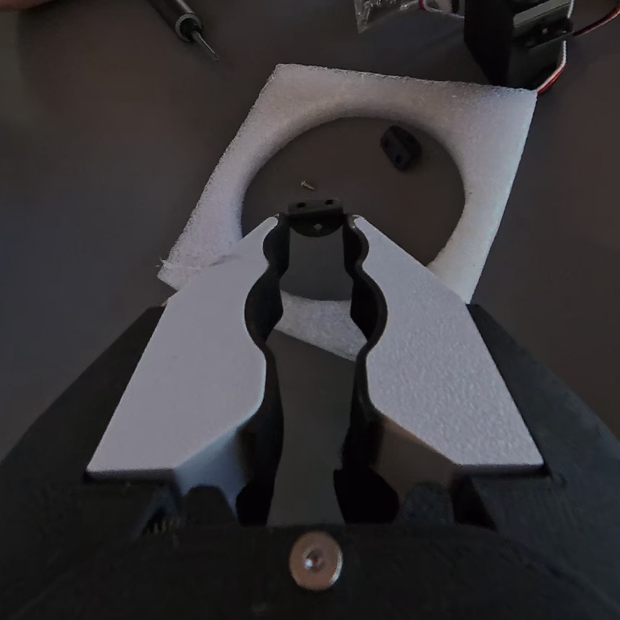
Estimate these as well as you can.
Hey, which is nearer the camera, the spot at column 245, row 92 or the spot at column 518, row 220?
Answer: The spot at column 518, row 220.
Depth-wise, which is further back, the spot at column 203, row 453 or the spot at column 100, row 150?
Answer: The spot at column 100, row 150.
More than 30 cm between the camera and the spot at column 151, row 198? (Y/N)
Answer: N.
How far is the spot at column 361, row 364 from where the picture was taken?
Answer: 8.3 cm.
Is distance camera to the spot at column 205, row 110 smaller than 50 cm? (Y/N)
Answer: Y.
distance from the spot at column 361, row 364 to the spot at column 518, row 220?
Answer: 10.5 cm.
